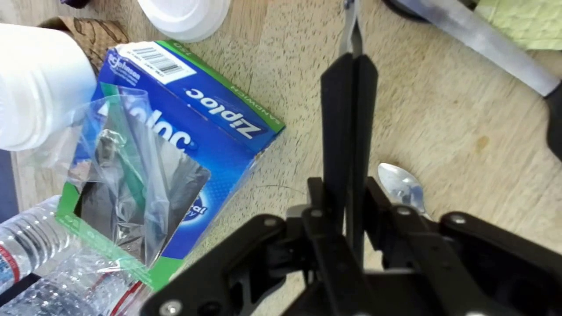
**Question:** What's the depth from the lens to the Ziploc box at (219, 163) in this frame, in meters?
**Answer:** 0.233 meters.

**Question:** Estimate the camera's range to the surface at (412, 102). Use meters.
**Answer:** 0.254 meters.

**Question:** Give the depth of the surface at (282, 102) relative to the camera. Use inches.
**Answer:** 11.2 inches.

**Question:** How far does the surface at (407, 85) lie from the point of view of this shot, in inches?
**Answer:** 9.8 inches.

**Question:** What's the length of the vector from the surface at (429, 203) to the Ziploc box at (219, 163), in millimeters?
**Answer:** 184 millimeters.

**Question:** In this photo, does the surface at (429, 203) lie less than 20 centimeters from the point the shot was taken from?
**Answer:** No.

